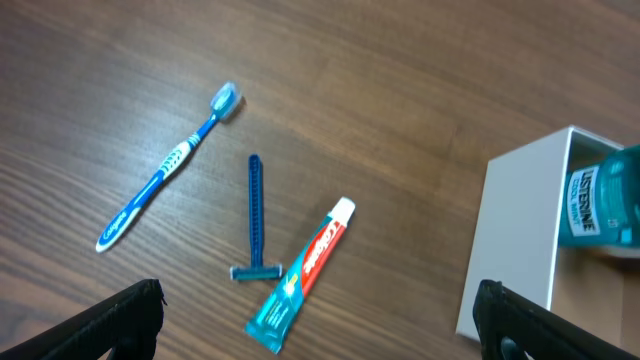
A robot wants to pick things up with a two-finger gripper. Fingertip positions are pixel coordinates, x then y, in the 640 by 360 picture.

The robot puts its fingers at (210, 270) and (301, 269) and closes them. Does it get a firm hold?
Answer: No

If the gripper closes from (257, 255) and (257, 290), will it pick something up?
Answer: Yes

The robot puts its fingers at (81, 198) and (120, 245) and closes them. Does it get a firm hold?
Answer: No

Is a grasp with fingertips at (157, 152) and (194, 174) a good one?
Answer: Yes

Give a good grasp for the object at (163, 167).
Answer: [[160, 153], [189, 175]]

